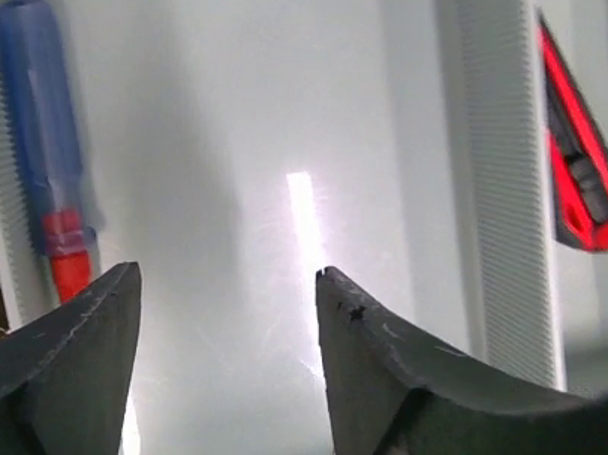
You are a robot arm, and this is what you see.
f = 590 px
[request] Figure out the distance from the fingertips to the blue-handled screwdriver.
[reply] approx 76 millimeters
